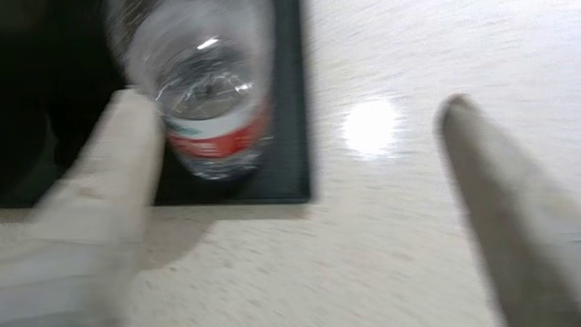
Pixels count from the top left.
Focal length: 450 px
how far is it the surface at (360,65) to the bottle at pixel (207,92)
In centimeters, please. 18.6 centimeters or so.
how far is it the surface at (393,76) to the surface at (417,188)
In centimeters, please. 8.6 centimeters or so.
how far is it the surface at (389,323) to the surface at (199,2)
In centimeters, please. 23.0 centimeters or so.
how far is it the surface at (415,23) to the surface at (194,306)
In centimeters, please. 26.6 centimeters or so.
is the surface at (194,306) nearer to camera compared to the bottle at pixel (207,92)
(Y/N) N.
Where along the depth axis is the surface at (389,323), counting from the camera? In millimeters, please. Maybe 290 millimeters.
